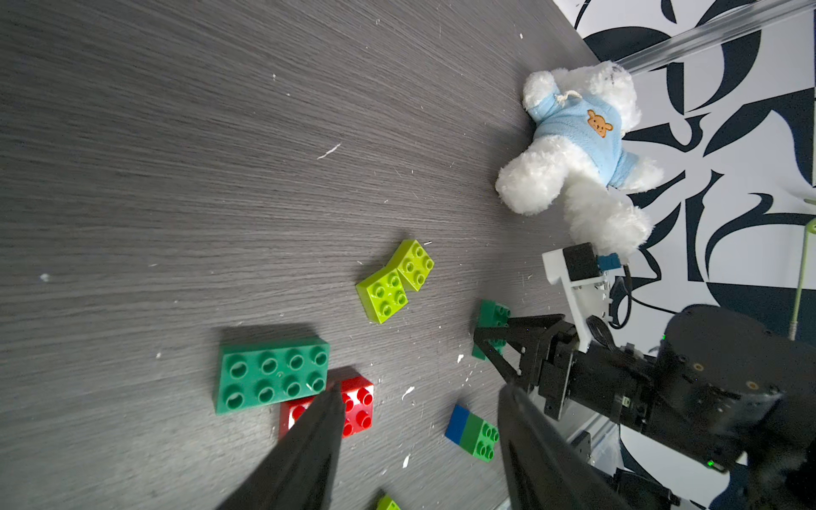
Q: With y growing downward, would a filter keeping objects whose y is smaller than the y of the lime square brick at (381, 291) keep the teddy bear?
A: yes
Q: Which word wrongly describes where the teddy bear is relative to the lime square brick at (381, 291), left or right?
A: left
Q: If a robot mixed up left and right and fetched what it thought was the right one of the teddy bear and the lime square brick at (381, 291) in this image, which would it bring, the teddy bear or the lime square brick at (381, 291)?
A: the lime square brick
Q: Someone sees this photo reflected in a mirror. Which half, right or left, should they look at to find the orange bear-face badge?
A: left
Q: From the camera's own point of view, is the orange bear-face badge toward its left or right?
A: right
